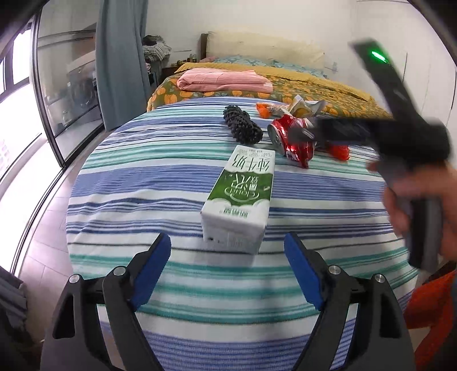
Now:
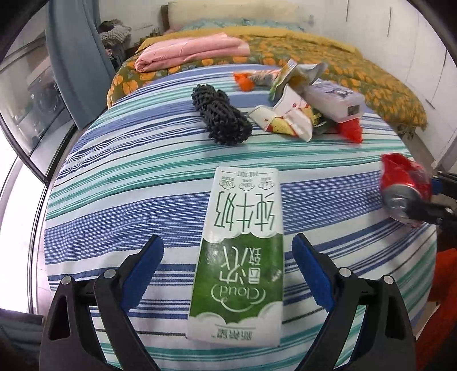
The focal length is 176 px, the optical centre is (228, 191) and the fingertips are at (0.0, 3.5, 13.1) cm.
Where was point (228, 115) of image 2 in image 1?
[248, 123]
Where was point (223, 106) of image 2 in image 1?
[246, 118]
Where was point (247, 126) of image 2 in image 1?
[259, 132]
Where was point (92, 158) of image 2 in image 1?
[137, 137]
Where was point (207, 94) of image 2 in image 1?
[236, 111]
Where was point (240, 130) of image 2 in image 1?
[254, 134]
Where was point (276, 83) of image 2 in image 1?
[286, 113]
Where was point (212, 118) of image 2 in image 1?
[237, 123]
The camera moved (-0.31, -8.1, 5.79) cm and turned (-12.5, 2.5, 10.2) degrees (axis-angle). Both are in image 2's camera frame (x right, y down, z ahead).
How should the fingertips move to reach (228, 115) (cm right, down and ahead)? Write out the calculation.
Same point in image 1: (248, 123)
Lens distortion: small
Corrected for the turn = (248, 123) rotated by (12.5, -2.5, -10.2) degrees = (225, 72)
Disparity in y = 72 - 115 = -43 px
Pixels from centre = 72 - 191 = -119 px
Depth = (focal length · move down - pixels from centre · move ahead) / disparity = (176 · (-8.1) - (-119) · 5.79) / (-43) = (-1425.6 - (-689.01)) / (-43) = -736.59 / (-43) = 17.1 cm
Right of the camera ≈ 0.1 cm
Down from the camera ≈ -8.0 cm
Offset = (right, down, depth) - fingertips = (0.1, -8.0, 17.1) - (0.0, 3.5, 13.1) = (0.1, -11.5, 4.0) cm
Is that point where the fingertips would close? no
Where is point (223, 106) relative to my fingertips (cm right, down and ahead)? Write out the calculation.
Same point in image 1: (246, 118)
Lens distortion: small
Corrected for the turn = (246, 118) rotated by (12.5, -2.5, -10.2) degrees = (222, 66)
Disparity in y = 66 - 106 = -40 px
Pixels from centre = 66 - 191 = -125 px
Depth = (focal length · move down - pixels from centre · move ahead) / disparity = (176 · (-8.1) - (-125) · 5.79) / (-40) = (-1425.6 - (-723.75)) / (-40) = -701.85 / (-40) = 17.5 cm
Right of the camera ≈ -0.5 cm
Down from the camera ≈ -9.2 cm
Offset = (right, down, depth) - fingertips = (-0.5, -9.2, 17.5) - (0.0, 3.5, 13.1) = (-0.5, -12.7, 4.4) cm
Is that point where the fingertips would close? no
